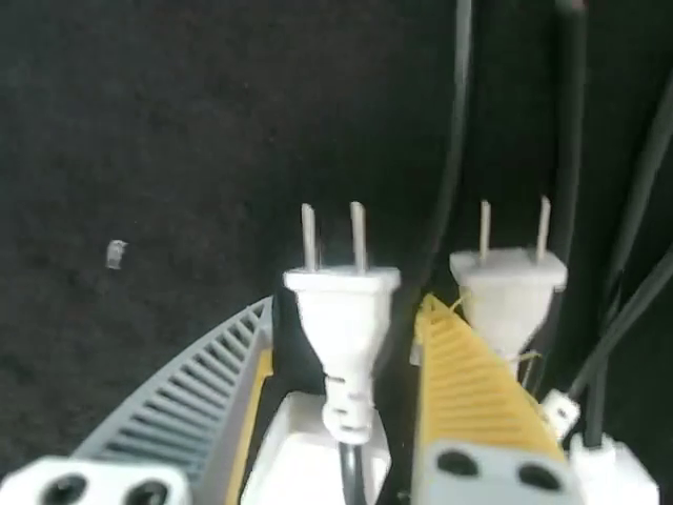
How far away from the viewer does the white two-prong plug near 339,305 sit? 4 in
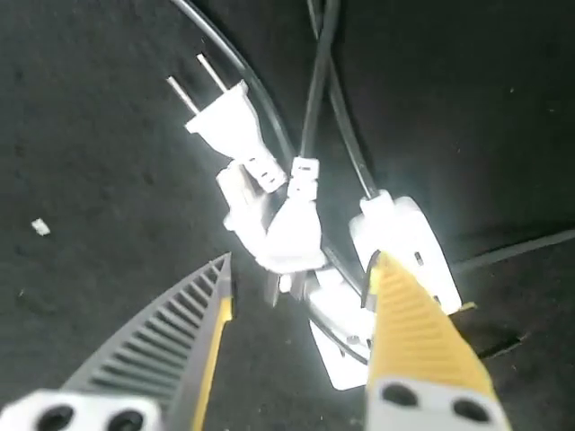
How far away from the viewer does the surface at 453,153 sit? 6 in
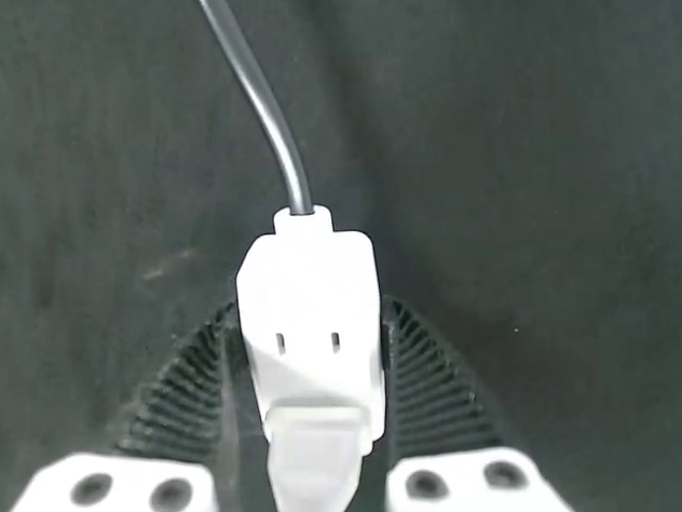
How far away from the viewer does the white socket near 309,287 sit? 5 in
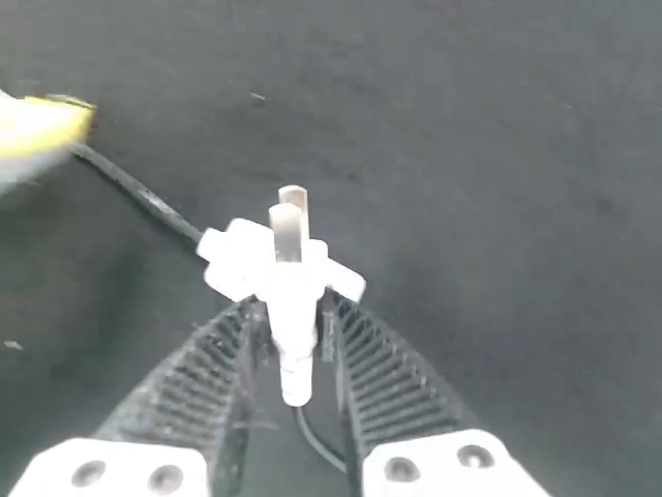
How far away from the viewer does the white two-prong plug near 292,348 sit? 5 in
